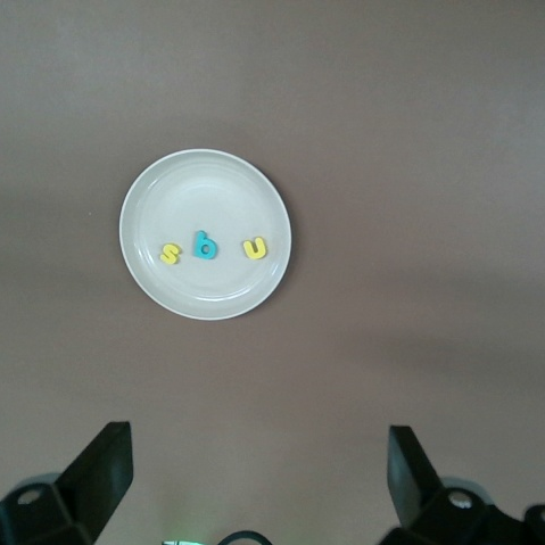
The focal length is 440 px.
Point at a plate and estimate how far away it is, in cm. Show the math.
Position in the image: (205, 222)
Edge pixels: (120, 234), (290, 234)
Size in pixels = 290 - 120 = 170 px
Physical size ~ 19.9 cm
Depth = focal length * physical size / size in pixels = 440 * 19.9 / 170 = 51.5 cm
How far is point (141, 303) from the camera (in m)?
0.557
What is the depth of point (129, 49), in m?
0.479
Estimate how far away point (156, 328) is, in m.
0.566
